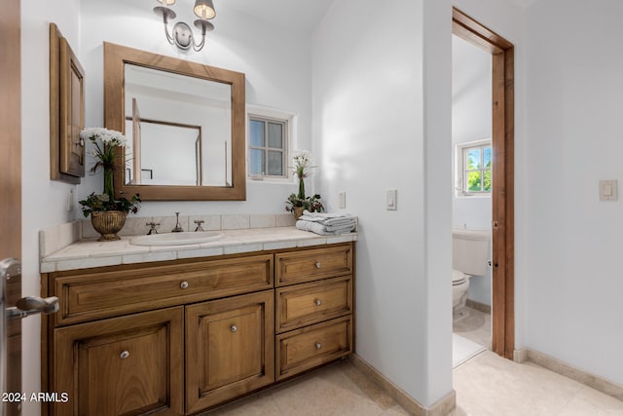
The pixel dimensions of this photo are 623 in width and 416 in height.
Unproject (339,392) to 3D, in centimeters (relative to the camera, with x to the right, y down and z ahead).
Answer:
(16, 107, 157)

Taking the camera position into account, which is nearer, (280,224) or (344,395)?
(344,395)

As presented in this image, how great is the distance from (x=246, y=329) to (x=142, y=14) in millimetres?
2010

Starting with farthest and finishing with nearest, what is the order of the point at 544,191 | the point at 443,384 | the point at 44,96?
the point at 544,191 → the point at 443,384 → the point at 44,96

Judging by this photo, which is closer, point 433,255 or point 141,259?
point 141,259

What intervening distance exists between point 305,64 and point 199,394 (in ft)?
7.75

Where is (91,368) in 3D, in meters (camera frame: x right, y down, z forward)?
(-0.90, 0.66, 1.10)

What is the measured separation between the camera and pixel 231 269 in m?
1.38

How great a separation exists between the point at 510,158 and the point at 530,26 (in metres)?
0.89

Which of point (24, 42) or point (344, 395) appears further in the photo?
point (344, 395)

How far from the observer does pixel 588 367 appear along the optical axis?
158cm

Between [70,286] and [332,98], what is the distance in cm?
185

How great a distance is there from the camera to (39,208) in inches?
40.2

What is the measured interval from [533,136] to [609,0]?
76 centimetres

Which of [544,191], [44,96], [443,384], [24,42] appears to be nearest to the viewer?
[24,42]

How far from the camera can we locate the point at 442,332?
55.5 inches

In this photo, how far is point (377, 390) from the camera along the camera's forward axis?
1579 mm

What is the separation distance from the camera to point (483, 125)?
2615mm

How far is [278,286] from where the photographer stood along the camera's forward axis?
1521 millimetres

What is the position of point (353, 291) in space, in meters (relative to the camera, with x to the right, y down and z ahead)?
(0.29, 0.57, 1.83)

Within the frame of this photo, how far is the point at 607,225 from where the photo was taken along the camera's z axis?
1506 mm

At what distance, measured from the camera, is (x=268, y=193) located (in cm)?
212

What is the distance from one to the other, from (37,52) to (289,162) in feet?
4.96
